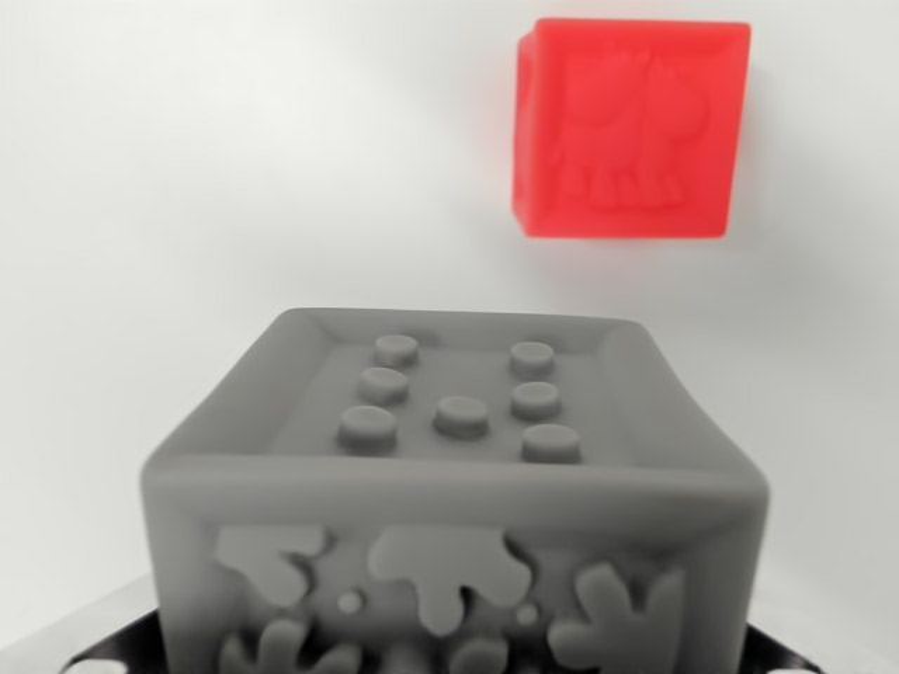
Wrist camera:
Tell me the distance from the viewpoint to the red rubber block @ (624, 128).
18.5 cm
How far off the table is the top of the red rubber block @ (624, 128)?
5.2 cm
